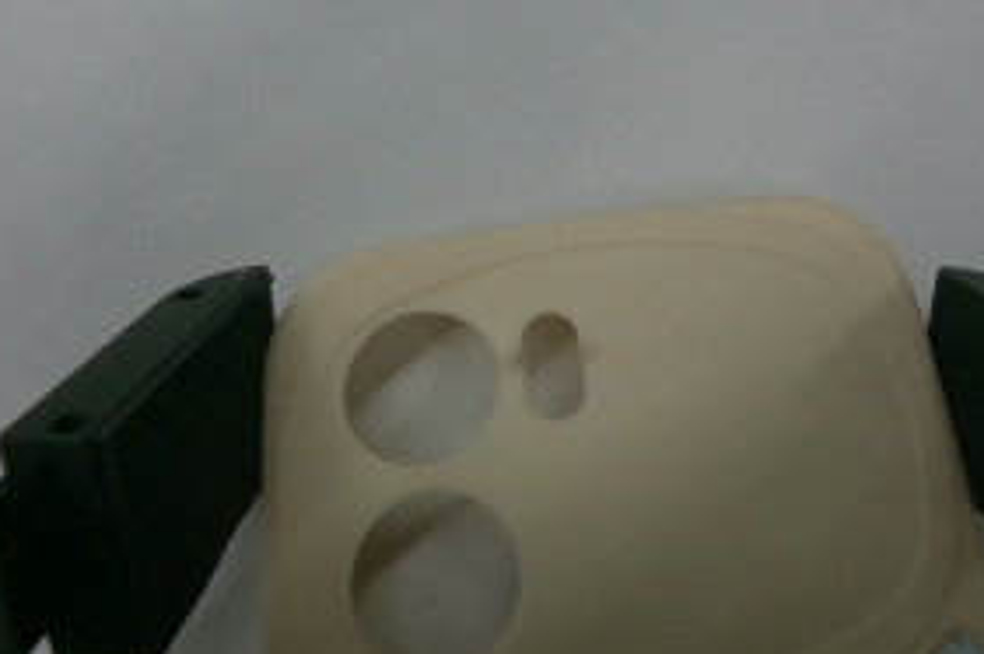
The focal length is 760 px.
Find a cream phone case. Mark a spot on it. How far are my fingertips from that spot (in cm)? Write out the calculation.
Where the fingertips would meet: at (604, 296), depth ≈ 11.2 cm
Cream phone case: at (614, 470), depth ≈ 8.2 cm
Forward = object depth − fingertip depth = 8.2 − 11.2 = -3.0 cm
Right of the fingertips ≈ -0.2 cm
Down from the fingertips ≈ 1.7 cm
Distance = √(forward² + right² + down²) = √((-3.0)² + (-0.2)² + 1.7²) = 3.5 cm
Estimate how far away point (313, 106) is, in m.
0.120
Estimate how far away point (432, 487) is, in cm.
8.3
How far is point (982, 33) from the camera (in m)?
0.125
